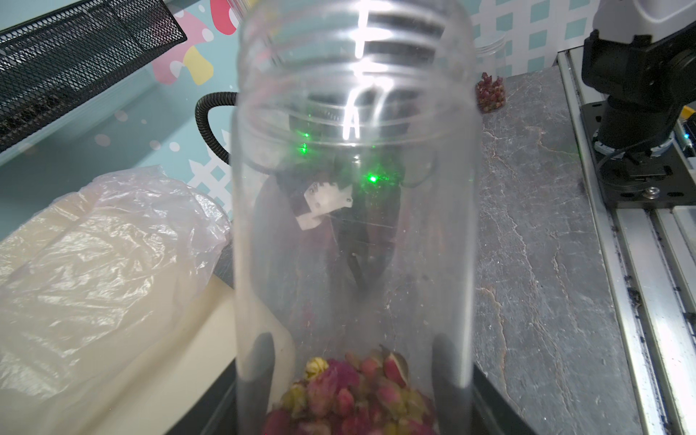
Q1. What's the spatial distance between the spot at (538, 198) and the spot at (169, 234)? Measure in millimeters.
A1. 413

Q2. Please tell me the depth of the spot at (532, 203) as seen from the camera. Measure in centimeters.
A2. 32.8

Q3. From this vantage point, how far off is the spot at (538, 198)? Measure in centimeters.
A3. 32.9

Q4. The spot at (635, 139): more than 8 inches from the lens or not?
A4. yes

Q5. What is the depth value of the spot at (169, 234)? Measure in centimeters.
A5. 17.0

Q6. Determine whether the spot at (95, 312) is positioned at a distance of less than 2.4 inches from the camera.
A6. no

